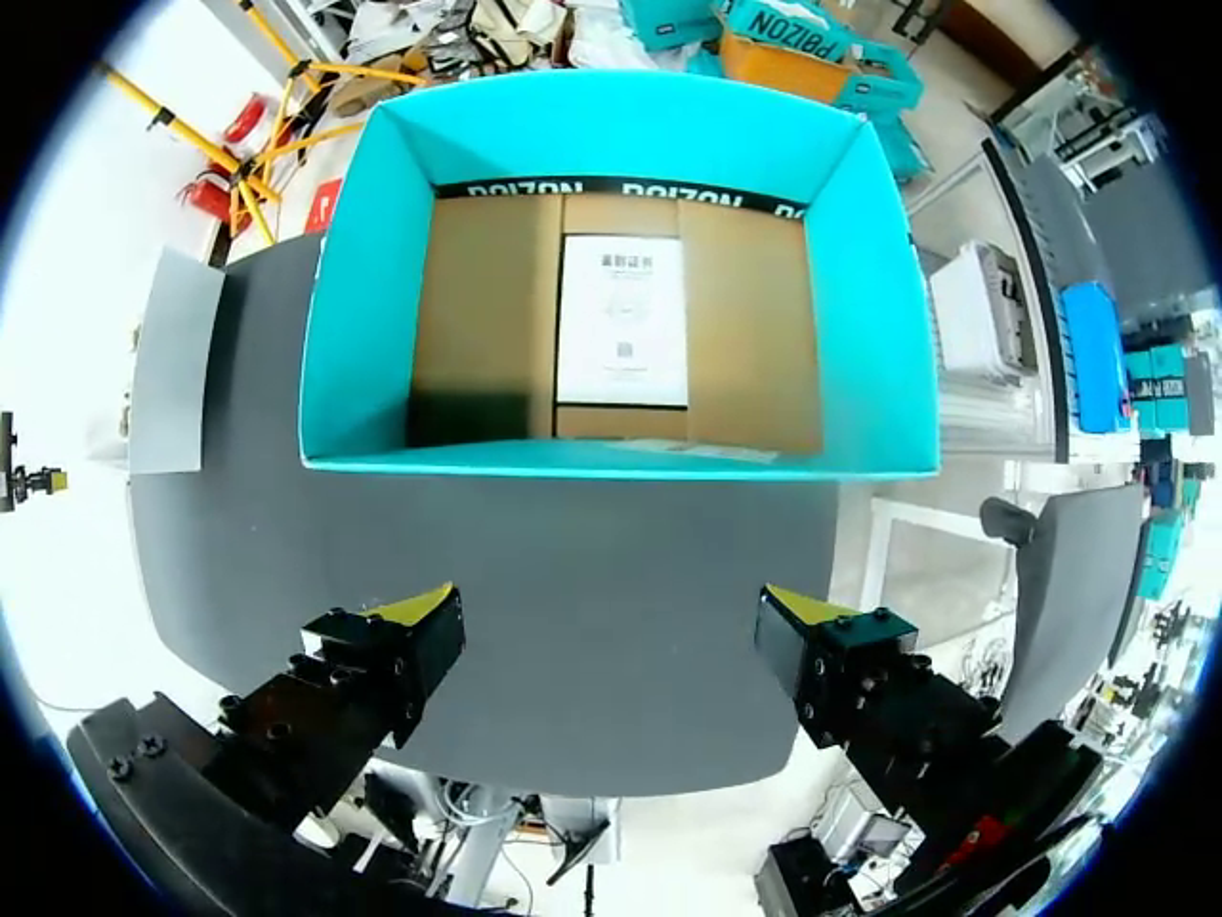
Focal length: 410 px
To grasp the white card, the gripper must open about 11.5 cm.
Between the teal shoebox and the white card, the one that comes first in depth is the teal shoebox.
